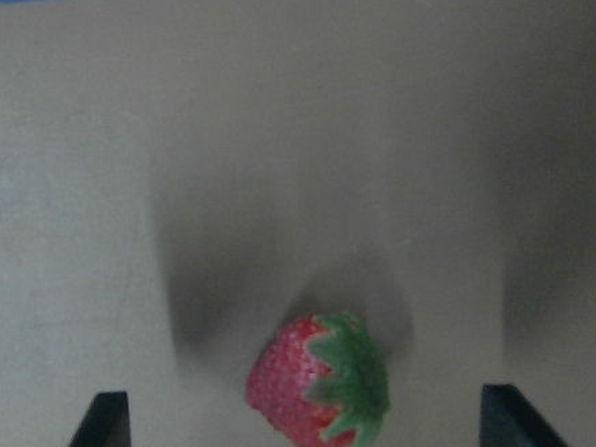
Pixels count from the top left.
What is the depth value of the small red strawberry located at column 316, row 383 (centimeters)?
Relative to the camera, the small red strawberry located at column 316, row 383 sits at a depth of 14.4 cm.

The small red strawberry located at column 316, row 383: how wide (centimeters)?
To grasp the small red strawberry located at column 316, row 383, the gripper must open about 3.1 cm.

